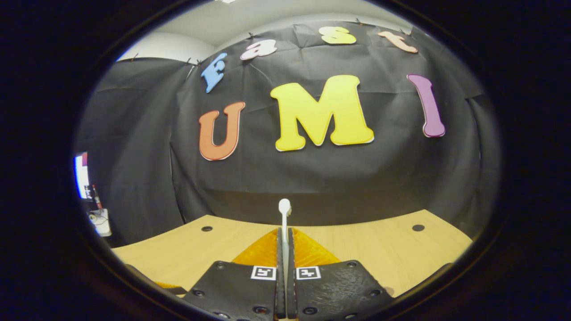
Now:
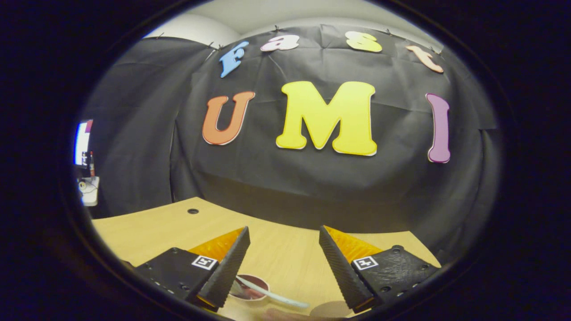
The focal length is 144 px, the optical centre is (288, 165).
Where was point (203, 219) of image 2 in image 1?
[219, 234]
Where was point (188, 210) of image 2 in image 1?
[202, 228]
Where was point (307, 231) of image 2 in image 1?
[324, 228]
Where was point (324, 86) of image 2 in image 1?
[311, 84]
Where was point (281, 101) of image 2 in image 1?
[272, 106]
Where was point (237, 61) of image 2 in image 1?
[219, 74]
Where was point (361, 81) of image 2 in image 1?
[344, 74]
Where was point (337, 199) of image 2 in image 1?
[347, 191]
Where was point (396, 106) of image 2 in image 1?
[382, 91]
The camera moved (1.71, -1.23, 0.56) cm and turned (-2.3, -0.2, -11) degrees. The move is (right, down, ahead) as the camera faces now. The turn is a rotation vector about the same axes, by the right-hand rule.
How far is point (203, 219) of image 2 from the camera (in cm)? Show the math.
In image 1: (219, 234)
Lens distortion: too large to triangulate
Depth by eye ≈ 49.6 cm
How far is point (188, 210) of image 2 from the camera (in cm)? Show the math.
In image 1: (202, 228)
Lens distortion: too large to triangulate
Depth by eye ≈ 53.7 cm
